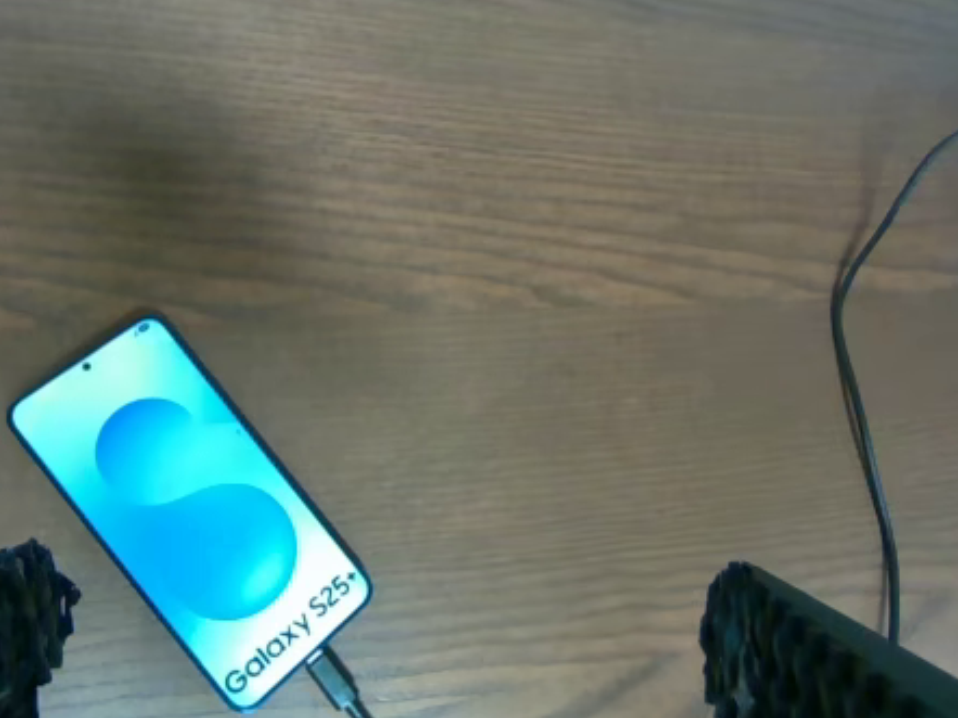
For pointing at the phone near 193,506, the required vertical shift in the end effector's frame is down.
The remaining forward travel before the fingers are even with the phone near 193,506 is 162 millimeters.
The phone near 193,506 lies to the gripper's left.
